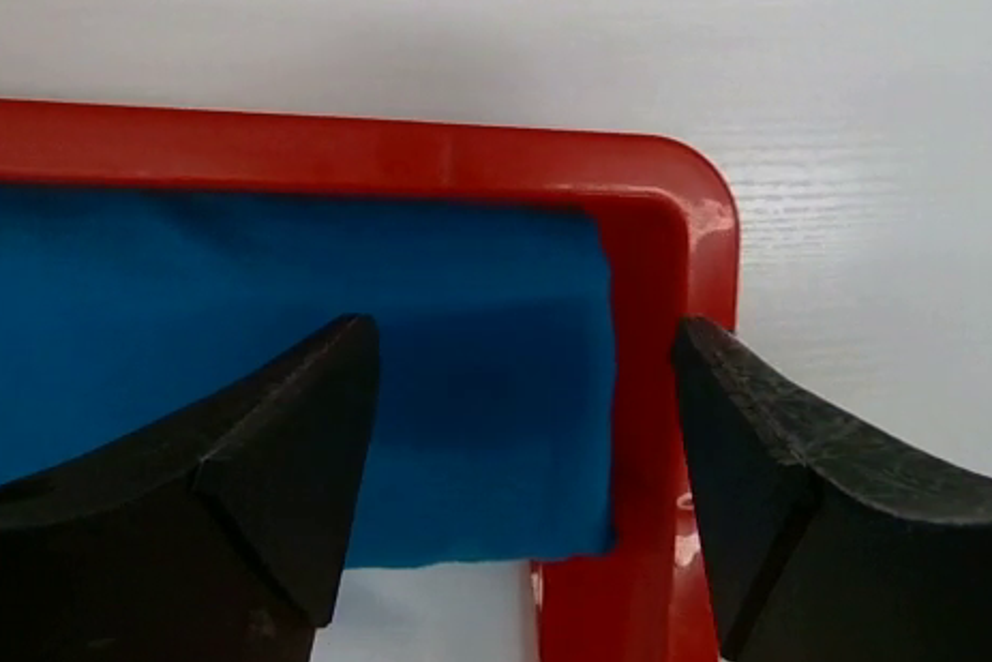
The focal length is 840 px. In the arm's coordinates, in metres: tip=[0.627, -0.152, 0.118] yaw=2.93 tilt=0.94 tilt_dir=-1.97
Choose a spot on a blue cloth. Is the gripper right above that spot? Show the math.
Blue cloth: pixel (43, 322)
Going straight down, the gripper lands at: (497, 321)
Offset right in the image ≈ -0.089 m
Offset up in the image ≈ 0.000 m
Image right, in the arm's axes = (cos(yaw), sin(yaw)) = (cos(2.93), sin(2.93)) = (-0.978, 0.210)
Image up, in the arm's axes = (-sin(yaw), cos(yaw)) = (-0.210, -0.978)
Move = offset right × image right + offset up × image up = -0.089 × (-0.978, 0.210) + 0.000 × (-0.210, -0.978) = (0.087, -0.019) m
Goal = tip + move = (0.627, -0.152) + (0.087, -0.019) = (0.714, -0.171) m
Distance to move = √(0.087² + (-0.019)²) = 0.089 m
Lined up (within 0.02 m)? 0.089 ≥ 0.02, so no
